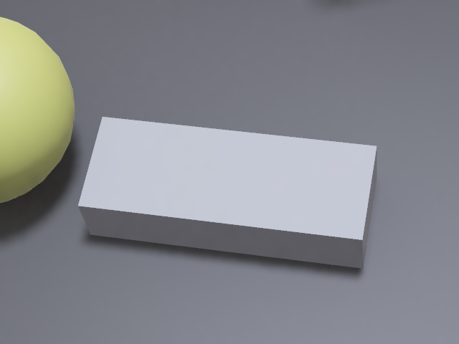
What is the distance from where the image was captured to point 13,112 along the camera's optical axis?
47.5 centimetres

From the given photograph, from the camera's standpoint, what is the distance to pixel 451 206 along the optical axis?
1.652 feet

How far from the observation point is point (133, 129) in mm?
507

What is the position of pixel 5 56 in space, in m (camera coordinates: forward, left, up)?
(0.480, 0.083, 0.042)

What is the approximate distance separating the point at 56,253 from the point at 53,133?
0.168 feet

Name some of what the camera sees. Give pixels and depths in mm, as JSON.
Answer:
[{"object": "block", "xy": [231, 191], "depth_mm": 489}]

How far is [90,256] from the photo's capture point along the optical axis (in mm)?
509

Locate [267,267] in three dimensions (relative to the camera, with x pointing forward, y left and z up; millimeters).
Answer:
(498, -15, -37)

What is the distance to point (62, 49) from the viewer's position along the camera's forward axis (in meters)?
0.560

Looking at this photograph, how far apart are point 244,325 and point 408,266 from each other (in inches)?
2.61

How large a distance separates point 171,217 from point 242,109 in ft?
0.231

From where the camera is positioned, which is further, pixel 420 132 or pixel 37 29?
pixel 37 29

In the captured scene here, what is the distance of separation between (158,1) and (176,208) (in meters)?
0.120

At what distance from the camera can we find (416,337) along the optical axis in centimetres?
47.8

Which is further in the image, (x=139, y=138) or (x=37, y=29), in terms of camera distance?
(x=37, y=29)

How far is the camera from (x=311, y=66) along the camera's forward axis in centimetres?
54.3

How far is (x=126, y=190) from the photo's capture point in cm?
49.4

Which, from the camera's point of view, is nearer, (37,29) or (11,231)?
(11,231)
